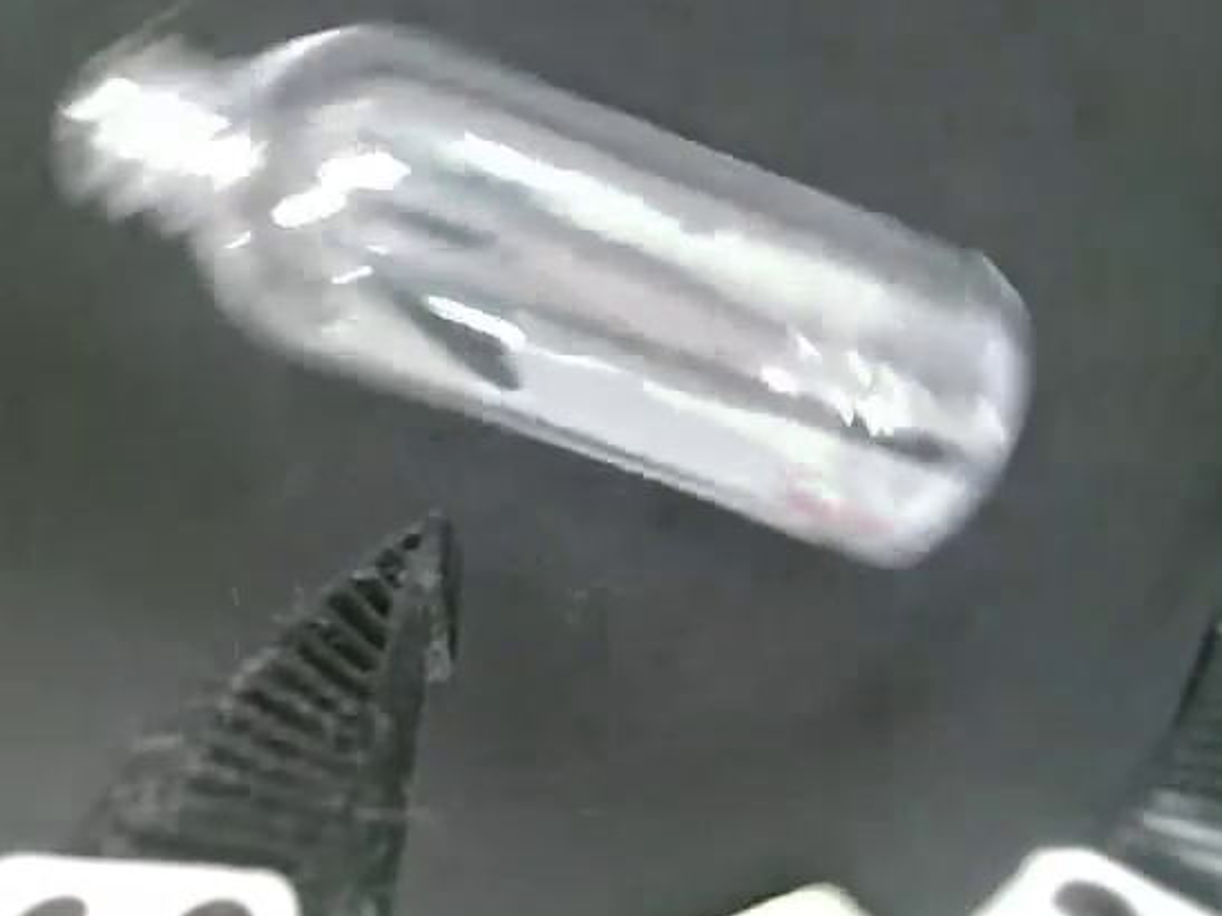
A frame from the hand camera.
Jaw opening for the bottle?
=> 49 mm
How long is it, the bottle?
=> 144 mm
